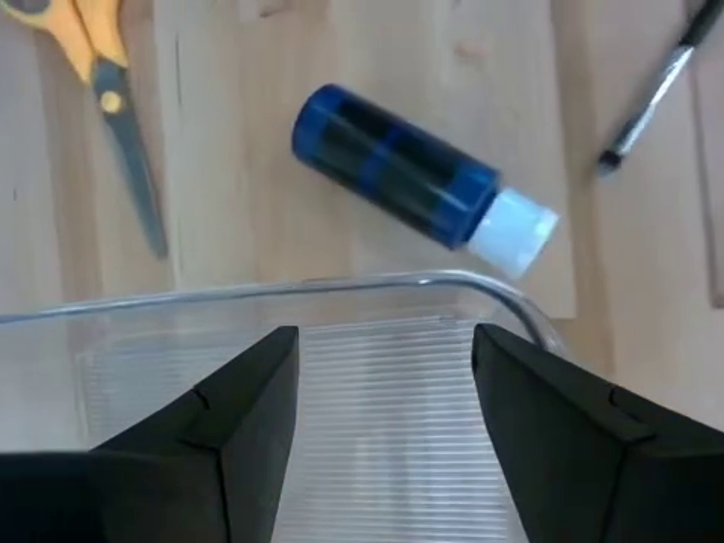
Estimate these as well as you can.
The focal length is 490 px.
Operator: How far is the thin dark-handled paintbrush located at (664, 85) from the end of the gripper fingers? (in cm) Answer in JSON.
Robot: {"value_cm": 14.6}
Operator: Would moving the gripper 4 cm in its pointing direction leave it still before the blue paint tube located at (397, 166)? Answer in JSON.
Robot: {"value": true}
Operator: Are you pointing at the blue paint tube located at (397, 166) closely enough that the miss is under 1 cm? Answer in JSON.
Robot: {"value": false}
